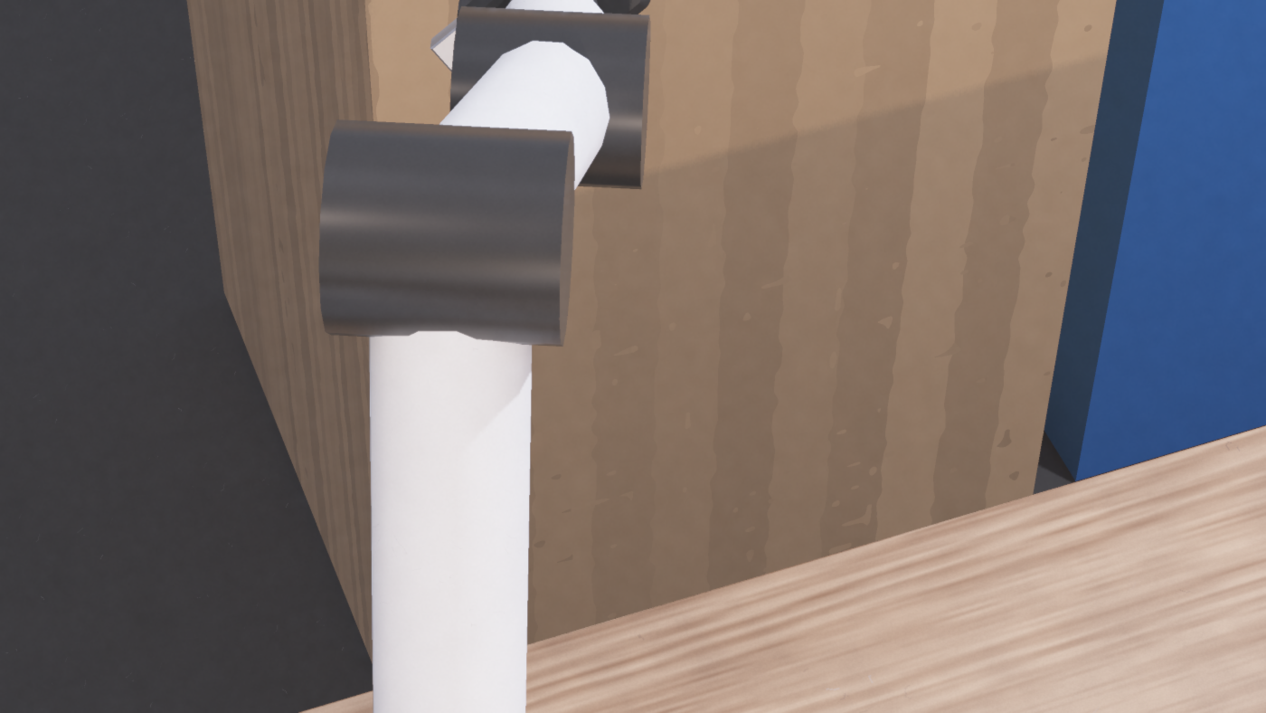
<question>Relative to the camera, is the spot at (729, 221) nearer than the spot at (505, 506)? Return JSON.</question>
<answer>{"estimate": false}</answer>
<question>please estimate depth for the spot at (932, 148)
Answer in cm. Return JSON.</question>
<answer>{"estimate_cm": 204}</answer>
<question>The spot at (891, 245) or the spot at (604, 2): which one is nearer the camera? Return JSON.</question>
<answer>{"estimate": "spot at (604, 2)"}</answer>
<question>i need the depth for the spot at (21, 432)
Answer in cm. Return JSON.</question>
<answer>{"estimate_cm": 260}</answer>
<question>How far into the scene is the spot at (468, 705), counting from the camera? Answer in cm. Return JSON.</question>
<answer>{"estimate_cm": 107}</answer>
